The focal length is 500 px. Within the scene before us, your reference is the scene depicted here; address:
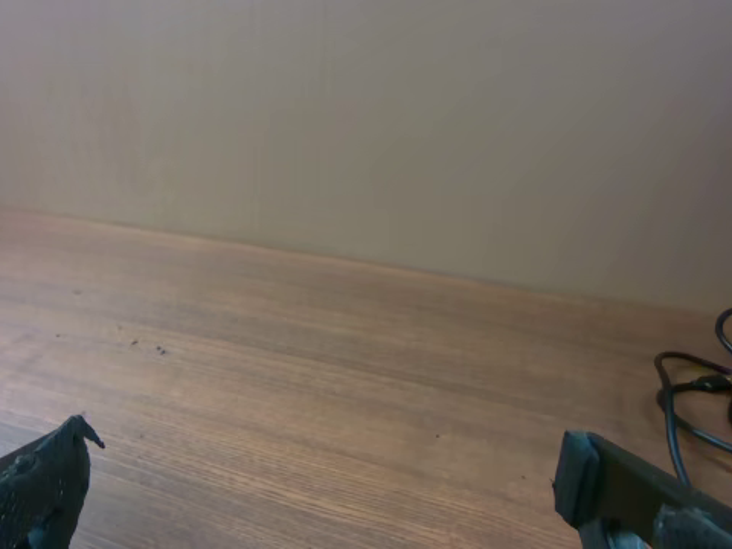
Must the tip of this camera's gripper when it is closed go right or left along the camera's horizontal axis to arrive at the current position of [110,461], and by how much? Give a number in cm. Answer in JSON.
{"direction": "left", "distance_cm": 16.5}

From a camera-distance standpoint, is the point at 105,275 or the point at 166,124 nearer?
the point at 105,275

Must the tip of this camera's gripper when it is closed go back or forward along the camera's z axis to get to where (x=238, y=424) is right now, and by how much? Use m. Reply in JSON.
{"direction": "forward", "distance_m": 0.267}

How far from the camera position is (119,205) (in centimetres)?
70.3

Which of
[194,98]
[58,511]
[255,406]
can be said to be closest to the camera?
[58,511]

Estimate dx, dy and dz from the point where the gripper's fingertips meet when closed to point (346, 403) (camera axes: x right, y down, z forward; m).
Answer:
(-0.009, 0.068, 0.299)

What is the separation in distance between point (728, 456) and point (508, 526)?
0.191m

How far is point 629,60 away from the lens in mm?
502

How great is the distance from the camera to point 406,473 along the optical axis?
334 millimetres

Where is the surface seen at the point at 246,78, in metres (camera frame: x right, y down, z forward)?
(-0.146, -0.238, 0.591)

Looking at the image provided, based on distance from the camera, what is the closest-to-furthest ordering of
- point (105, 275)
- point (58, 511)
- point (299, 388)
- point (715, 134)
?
point (58, 511) → point (299, 388) → point (715, 134) → point (105, 275)

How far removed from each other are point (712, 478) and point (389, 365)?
243 millimetres

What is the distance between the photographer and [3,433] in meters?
0.331

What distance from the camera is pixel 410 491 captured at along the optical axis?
1.053 feet

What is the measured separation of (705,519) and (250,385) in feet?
1.212

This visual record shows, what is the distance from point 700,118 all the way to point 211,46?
1.762 feet

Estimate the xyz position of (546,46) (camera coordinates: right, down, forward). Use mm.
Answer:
(182, -231, 512)

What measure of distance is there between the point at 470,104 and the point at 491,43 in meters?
0.063

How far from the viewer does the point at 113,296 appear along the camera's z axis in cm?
51.8

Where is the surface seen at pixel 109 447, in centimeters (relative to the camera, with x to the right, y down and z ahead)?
(-17.8, 12.0, 32.8)

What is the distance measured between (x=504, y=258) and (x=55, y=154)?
0.648 metres

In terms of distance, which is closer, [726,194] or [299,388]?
[299,388]

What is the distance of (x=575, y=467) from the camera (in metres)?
0.095

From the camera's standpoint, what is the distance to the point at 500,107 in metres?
0.544

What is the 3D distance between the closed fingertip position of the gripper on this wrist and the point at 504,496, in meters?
0.271

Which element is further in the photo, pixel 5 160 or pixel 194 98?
pixel 5 160

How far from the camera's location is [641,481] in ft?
0.251
